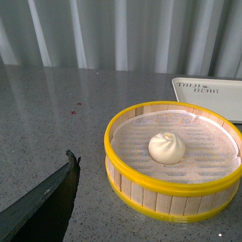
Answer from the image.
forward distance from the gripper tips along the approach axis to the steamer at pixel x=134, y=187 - 96 millimeters.
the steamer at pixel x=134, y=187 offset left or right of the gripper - Left 19 millimeters.
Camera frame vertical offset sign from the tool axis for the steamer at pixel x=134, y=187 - Down.
